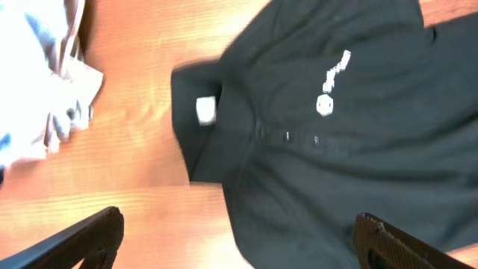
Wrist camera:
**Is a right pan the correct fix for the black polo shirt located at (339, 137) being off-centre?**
yes

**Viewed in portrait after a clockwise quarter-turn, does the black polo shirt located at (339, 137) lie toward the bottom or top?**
bottom

